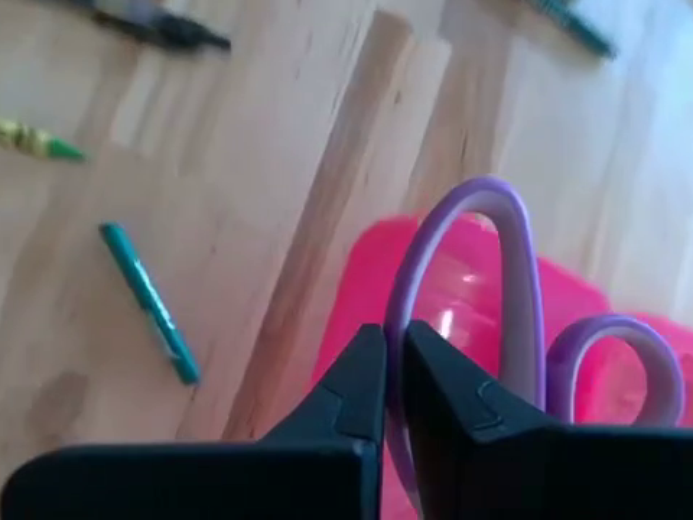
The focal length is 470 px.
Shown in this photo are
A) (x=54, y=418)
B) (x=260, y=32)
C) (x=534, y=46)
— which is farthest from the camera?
(x=534, y=46)

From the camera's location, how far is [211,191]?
20.3 cm

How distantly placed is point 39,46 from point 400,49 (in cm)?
15.8

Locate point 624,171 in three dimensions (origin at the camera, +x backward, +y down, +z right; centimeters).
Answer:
(-27.1, -5.2, 16.1)

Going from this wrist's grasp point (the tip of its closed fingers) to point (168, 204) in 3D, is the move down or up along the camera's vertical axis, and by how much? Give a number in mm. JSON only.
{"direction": "up", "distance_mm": 43}

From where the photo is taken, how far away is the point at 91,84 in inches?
7.50

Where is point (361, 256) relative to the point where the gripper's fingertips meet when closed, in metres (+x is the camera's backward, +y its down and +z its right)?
(-0.111, -0.021, -0.003)

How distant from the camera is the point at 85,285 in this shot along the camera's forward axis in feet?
0.612

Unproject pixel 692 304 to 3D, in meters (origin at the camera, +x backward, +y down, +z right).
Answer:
(-0.281, 0.027, 0.209)

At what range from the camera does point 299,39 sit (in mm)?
217

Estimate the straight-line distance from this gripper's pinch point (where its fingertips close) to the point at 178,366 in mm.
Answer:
118

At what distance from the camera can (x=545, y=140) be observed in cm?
25.5

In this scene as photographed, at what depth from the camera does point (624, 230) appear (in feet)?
0.883

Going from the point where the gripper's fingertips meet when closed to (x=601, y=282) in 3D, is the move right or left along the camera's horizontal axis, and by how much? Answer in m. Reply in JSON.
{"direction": "right", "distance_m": 0.133}

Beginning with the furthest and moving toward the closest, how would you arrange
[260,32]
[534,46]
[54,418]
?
[534,46], [260,32], [54,418]

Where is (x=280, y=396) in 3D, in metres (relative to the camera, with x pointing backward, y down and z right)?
(-0.207, 0.061, -0.029)

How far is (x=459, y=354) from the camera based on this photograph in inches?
3.33

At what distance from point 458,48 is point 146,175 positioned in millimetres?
167

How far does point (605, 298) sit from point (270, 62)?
215 mm

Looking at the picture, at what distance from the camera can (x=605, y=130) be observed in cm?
26.9

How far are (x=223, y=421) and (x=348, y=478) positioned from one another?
0.181m

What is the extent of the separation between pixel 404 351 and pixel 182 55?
17.4cm

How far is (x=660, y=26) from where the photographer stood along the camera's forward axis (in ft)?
0.932

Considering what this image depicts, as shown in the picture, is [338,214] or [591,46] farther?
[591,46]

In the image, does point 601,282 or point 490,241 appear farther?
point 601,282

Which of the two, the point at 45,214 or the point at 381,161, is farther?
the point at 381,161

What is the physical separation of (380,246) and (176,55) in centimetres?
12.3
